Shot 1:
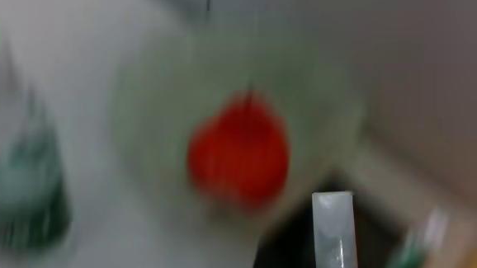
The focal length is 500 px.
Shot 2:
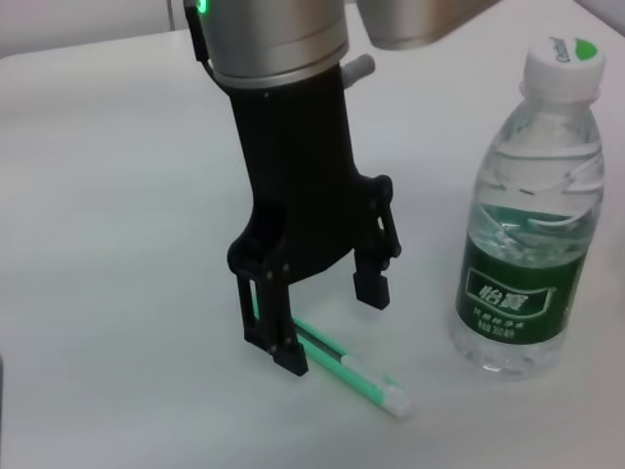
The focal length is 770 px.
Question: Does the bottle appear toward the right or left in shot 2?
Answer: Right.

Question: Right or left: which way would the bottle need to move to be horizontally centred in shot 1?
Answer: Right.

